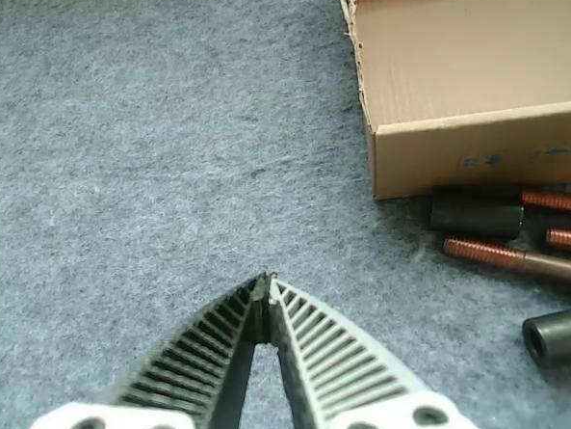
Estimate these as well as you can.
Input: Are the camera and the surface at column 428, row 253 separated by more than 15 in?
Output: nope
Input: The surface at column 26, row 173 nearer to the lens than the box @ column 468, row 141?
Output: nope
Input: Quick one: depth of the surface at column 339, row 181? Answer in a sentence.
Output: From where the picture was taken, the surface at column 339, row 181 is about 8.2 in away.
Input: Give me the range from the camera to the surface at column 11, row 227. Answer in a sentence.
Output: The estimated depth of the surface at column 11, row 227 from the camera is 9.4 in.
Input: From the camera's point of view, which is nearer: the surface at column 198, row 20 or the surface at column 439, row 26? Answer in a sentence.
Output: Out of the surface at column 198, row 20 and the surface at column 439, row 26, closest to the camera is the surface at column 439, row 26.
